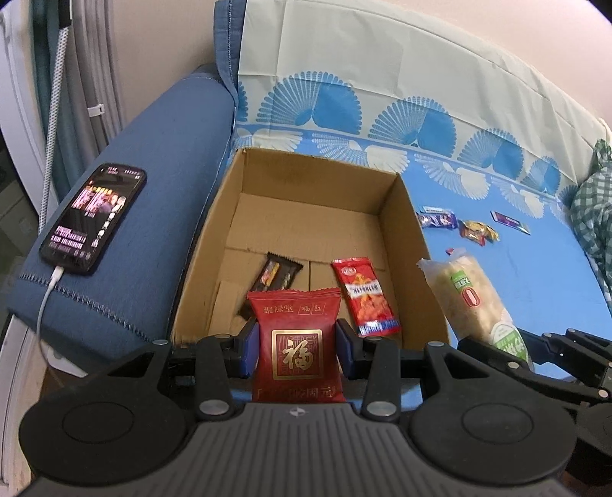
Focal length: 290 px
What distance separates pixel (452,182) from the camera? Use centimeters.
approximately 69.7cm
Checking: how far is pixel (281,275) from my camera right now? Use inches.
approximately 15.5in
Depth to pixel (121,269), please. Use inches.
approximately 9.7in
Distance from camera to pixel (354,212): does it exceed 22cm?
yes
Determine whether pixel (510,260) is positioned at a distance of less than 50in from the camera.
yes
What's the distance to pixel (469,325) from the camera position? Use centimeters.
approximately 15.8cm
